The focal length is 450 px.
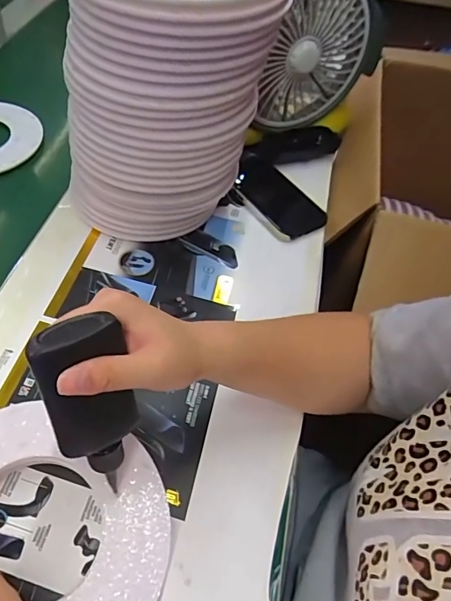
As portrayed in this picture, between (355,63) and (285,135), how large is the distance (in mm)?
124

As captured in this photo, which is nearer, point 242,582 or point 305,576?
point 242,582

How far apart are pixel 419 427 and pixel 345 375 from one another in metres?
0.082

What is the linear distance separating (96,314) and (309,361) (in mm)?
199

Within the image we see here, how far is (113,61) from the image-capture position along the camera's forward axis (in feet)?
1.251

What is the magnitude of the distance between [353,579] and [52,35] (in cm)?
79.7

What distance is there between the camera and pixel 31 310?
44.7cm

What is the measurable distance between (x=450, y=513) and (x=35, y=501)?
293 millimetres

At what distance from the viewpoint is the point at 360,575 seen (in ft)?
1.007

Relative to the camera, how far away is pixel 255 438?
16.61 inches

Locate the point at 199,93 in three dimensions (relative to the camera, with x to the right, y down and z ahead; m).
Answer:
(-0.028, -0.183, 0.408)

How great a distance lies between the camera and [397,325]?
0.403m

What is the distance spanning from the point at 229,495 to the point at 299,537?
0.477 feet

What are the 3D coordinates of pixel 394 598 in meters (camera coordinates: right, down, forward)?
(0.095, 0.175, 0.276)

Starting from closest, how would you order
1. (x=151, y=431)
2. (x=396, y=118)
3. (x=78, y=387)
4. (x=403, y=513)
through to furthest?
(x=78, y=387) → (x=403, y=513) → (x=151, y=431) → (x=396, y=118)

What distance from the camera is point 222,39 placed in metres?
0.371

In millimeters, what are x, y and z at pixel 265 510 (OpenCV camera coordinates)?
(30, 179, 382)

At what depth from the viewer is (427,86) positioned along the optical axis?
79.6cm

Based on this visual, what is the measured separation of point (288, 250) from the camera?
1.904 feet

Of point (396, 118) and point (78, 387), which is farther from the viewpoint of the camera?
point (396, 118)

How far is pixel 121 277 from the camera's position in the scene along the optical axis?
19.75 inches

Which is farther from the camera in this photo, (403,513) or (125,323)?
(403,513)

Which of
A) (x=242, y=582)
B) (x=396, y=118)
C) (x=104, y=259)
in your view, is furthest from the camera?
(x=396, y=118)
